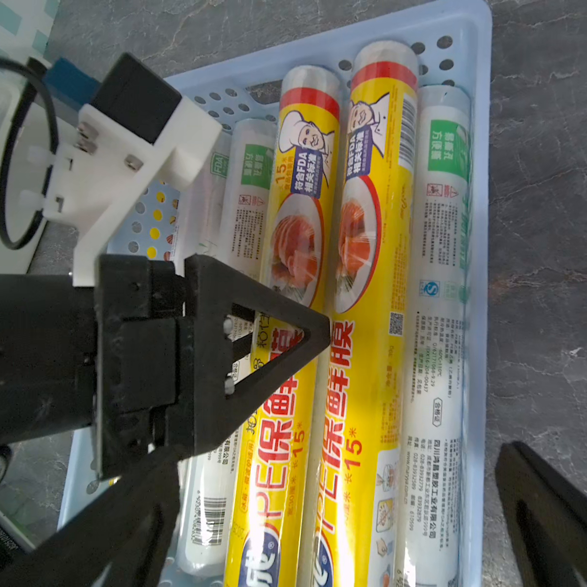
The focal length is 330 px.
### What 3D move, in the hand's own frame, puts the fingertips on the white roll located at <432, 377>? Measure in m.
right 0.051 meters, down 0.034 meters and forward 0.077 meters

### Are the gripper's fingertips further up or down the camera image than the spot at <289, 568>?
up

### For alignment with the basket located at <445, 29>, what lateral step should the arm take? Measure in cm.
right 5.7 centimeters

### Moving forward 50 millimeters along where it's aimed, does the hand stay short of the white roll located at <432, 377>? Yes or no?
yes

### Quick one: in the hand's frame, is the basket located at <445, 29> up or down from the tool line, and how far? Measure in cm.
up 12.4 centimeters

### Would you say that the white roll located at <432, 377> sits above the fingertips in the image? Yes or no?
yes

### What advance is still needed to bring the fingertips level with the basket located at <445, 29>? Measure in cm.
roughly 15.3 centimeters

